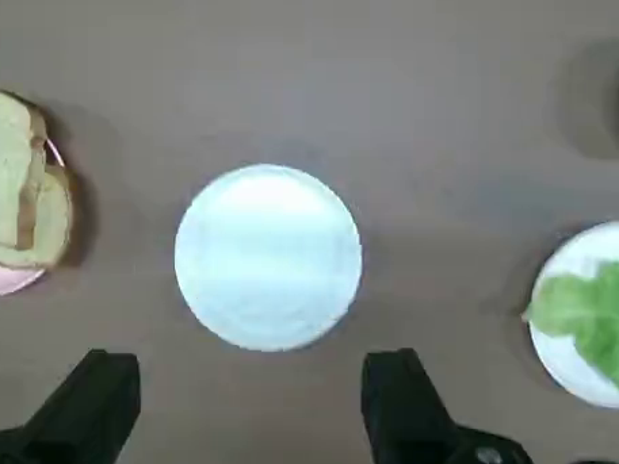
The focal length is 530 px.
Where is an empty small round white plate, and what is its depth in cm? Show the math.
Location: (267, 256)
Edges: (174, 257), (362, 257)
Apparent size = 362 - 174 = 188 px
Physical size ~ 18.8 cm
Distance = focal length * physical size / apparent size = 530 * 18.8 / 188 = 53.0 cm
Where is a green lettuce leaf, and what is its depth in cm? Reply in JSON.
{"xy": [618, 319], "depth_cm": 51.5}
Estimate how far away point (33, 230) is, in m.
0.497
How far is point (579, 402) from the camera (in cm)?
53.4
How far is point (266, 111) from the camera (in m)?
0.528
